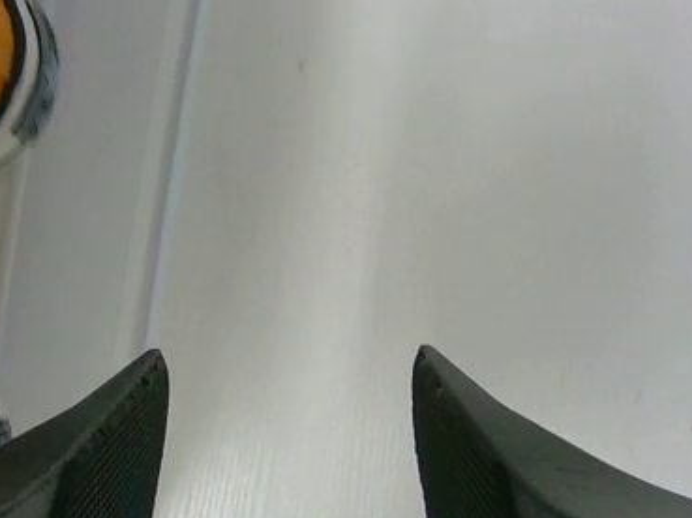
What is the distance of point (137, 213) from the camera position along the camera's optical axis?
36.5 centimetres

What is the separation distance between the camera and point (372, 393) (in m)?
0.362

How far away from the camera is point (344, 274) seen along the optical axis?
0.365 metres

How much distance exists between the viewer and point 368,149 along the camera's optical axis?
36.8 cm

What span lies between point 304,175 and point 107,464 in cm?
27.8

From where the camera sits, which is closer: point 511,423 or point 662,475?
point 511,423

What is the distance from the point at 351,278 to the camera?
36.5cm

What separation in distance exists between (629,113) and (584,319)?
0.103 metres

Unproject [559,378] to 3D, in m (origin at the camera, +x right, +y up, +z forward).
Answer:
(0.103, -0.058, 0.362)

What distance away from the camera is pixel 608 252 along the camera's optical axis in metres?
0.366

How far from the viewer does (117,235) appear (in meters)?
0.365

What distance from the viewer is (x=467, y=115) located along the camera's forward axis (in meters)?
0.369

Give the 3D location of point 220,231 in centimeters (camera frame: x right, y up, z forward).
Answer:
(-6.3, 1.4, 36.6)

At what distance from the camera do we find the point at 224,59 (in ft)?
1.214

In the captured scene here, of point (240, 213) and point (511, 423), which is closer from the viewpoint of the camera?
point (511, 423)

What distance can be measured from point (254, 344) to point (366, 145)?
0.372 feet

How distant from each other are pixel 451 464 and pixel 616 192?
0.288 m

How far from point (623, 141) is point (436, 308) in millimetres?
122

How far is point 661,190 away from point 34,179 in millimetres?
312

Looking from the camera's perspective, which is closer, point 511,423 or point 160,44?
point 511,423

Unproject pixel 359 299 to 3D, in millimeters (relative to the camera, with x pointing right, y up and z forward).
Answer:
(6, -20, 365)
